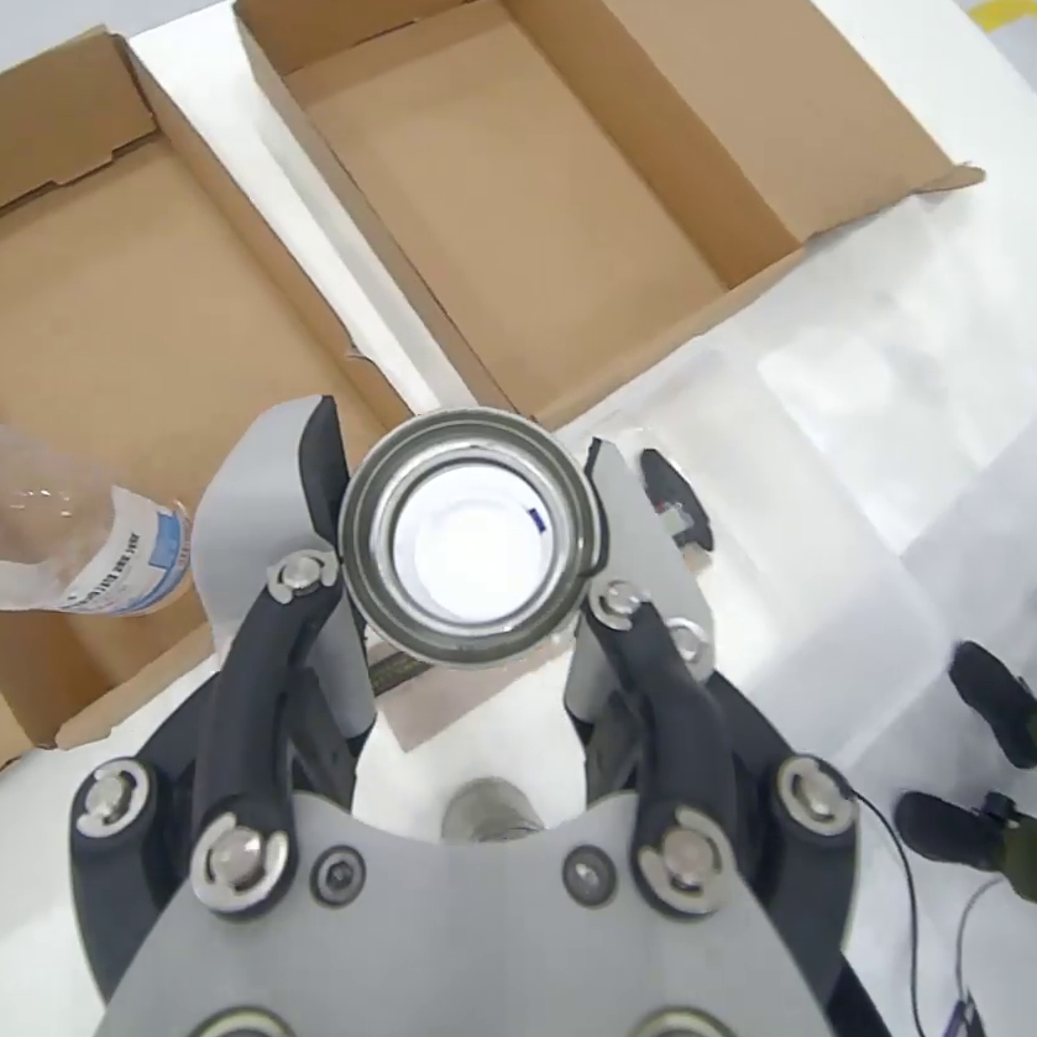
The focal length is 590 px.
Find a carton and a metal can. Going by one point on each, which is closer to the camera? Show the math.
Carton: pixel (584, 120), depth ~ 43.2 cm
Metal can: pixel (469, 519), depth ~ 10.6 cm
Comparison: 10.6 < 43.2
Closer to the camera: metal can
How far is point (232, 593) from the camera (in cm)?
9.9
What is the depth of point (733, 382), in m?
0.30
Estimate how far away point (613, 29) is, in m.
0.38
